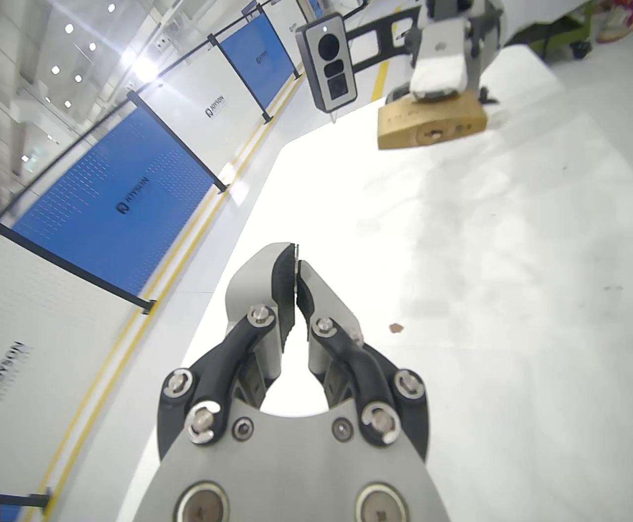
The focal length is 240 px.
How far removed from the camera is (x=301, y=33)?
17.0 cm

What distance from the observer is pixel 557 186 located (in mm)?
236

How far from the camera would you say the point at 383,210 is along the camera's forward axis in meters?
0.36

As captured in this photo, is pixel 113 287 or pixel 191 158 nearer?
pixel 113 287

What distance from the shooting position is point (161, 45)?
275.8 centimetres

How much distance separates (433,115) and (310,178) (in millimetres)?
442

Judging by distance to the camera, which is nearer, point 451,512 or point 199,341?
point 451,512

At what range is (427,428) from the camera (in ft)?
0.21

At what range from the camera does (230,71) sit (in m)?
2.67

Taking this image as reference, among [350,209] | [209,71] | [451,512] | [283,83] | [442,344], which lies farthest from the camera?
[283,83]

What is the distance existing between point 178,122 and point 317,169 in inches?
91.74

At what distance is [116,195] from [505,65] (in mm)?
2243

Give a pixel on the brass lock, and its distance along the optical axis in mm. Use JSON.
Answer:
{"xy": [430, 126], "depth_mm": 100}

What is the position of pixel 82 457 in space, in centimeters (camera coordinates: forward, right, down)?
(130.2, -134.4, 120.1)

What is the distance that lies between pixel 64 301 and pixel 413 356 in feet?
6.84

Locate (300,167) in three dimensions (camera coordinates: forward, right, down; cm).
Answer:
(57.5, 0.3, -23.6)

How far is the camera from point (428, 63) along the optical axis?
0.348ft

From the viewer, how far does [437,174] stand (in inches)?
13.32
